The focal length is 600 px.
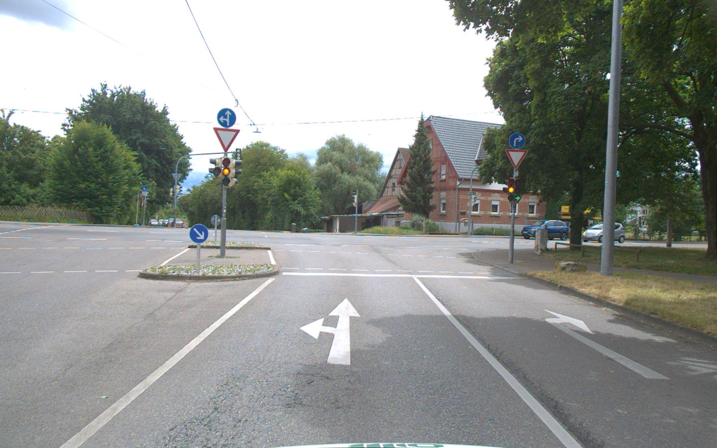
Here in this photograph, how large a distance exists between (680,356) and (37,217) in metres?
39.8

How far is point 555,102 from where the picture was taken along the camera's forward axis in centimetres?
2101

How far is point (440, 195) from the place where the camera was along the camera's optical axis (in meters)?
56.0

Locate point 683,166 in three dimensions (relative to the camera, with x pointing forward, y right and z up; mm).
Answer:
(29230, 15493, 2497)

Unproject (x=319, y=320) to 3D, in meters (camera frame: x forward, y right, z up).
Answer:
(8.72, -0.65, -1.38)

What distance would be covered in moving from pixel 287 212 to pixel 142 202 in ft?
52.2

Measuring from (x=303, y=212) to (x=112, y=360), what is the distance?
59.9 m

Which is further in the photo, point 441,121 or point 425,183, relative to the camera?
point 441,121

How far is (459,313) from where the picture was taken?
10058mm

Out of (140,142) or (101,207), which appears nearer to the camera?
(101,207)

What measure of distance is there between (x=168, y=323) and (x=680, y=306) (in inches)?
330

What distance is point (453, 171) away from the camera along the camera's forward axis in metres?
54.0

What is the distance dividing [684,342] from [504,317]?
2.62m

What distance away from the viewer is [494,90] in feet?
90.8

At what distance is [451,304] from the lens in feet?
36.4

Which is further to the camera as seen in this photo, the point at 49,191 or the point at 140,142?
the point at 140,142

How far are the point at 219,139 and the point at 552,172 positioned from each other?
14.3m

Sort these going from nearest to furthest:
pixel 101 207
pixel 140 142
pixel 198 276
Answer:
pixel 198 276 → pixel 101 207 → pixel 140 142

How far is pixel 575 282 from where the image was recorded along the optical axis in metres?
14.5

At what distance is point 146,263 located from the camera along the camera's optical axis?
17.0m

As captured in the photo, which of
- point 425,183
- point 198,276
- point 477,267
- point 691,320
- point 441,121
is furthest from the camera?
point 441,121

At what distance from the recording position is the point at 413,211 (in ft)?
179

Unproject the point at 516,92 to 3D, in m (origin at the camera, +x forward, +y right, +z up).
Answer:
(25.33, 6.39, 5.11)
